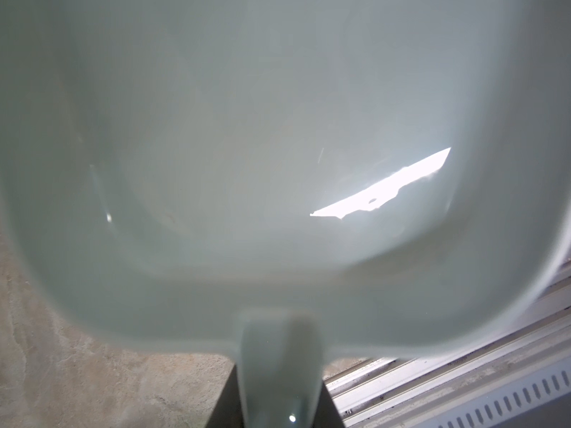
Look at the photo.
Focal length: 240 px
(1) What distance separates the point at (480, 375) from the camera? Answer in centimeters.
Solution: 26.9cm
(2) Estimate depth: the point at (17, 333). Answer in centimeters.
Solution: 24.3cm
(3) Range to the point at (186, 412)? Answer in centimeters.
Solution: 26.0cm
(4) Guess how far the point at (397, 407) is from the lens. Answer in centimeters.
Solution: 26.9cm
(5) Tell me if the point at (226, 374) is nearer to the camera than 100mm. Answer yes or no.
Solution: no
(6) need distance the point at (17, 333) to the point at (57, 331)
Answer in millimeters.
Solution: 47mm
